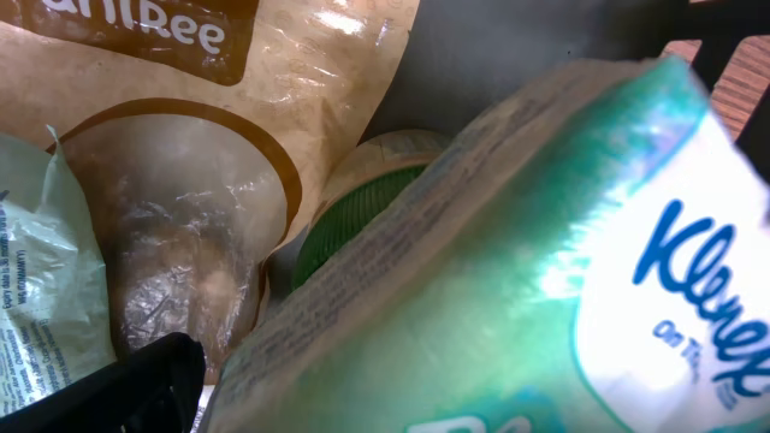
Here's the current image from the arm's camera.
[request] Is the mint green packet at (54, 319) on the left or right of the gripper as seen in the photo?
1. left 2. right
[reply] 1. left
